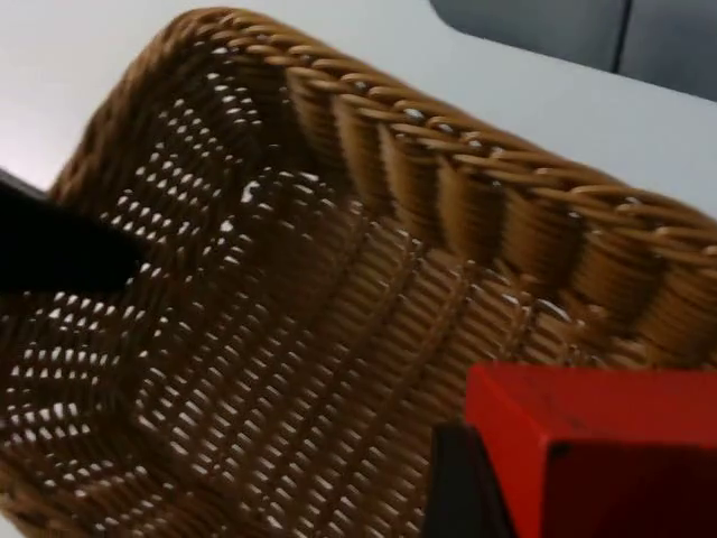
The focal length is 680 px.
Which is further into the scene, the spot at pixel (560, 45) or the spot at pixel (664, 168)?
Answer:
the spot at pixel (560, 45)
How much distance separates the camera from the spot at pixel (118, 186)?
Answer:
29.5 cm
What's nearer the camera in this picture, the spot at pixel (185, 337) or the spot at pixel (565, 118)?
Answer:
the spot at pixel (185, 337)
Depth estimate for the spot at pixel (505, 24), please.
Answer:
51.3 cm
